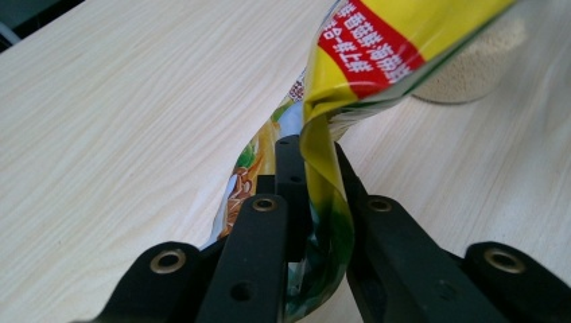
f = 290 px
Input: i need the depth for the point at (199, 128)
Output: Depth: 239 mm.
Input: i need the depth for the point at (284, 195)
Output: Depth: 85 mm.
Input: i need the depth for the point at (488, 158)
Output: Depth: 185 mm.
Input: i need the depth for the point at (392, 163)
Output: Depth: 194 mm.
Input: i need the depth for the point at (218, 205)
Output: Depth: 199 mm.
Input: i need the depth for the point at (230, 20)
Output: Depth: 316 mm.
